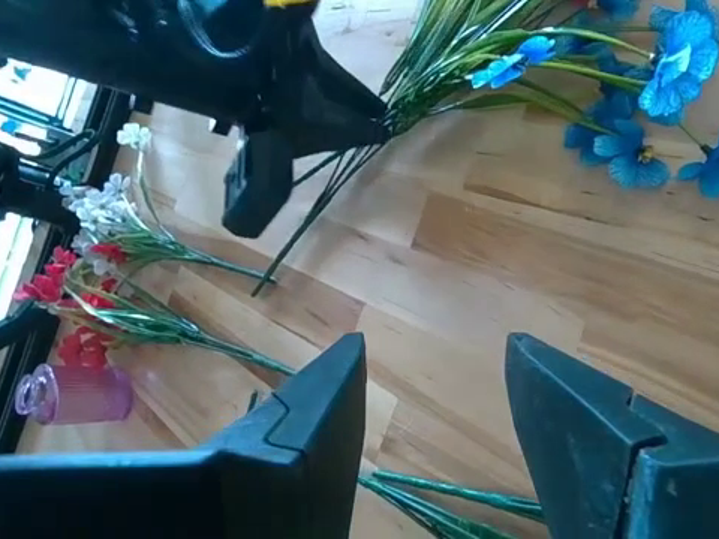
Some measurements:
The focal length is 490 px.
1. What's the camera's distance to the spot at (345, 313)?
0.336 m.
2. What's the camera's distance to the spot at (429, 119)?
0.320 m.
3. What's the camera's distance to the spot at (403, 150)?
0.330 m.
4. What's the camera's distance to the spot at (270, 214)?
0.250 m.
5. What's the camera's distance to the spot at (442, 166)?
0.306 m.
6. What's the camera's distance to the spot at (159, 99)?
0.258 m.
